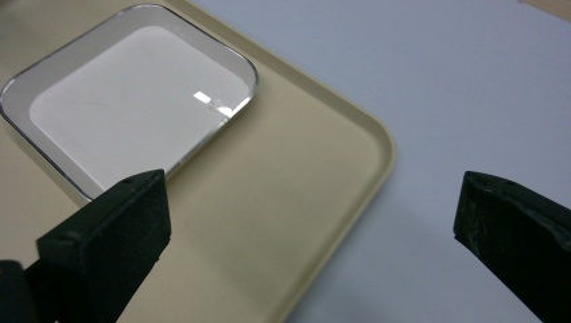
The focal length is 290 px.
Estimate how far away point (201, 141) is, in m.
0.220
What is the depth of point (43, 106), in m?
0.231
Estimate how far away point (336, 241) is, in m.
0.186
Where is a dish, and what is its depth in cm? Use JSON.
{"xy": [127, 101], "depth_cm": 23.5}
